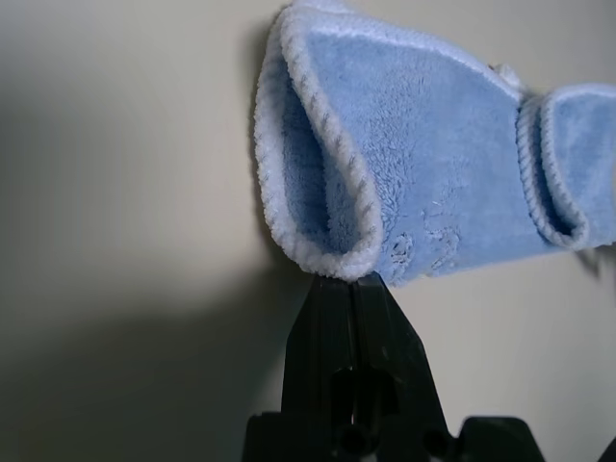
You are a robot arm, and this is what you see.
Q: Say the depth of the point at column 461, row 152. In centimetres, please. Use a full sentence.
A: From the viewpoint of this photo, the point at column 461, row 152 is 17.7 cm away.
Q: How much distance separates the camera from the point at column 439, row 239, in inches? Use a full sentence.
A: The point at column 439, row 239 lies at roughly 6.1 in from the camera.
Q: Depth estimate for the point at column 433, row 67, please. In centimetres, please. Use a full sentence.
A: The depth of the point at column 433, row 67 is 16.2 cm.
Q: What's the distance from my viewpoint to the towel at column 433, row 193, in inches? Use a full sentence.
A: The towel at column 433, row 193 is at a depth of 6.2 in.
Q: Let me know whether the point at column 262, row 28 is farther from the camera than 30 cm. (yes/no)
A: no
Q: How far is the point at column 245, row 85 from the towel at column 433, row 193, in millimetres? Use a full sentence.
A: A string stretched from the point at column 245, row 85 to the towel at column 433, row 193 would measure 86 mm.
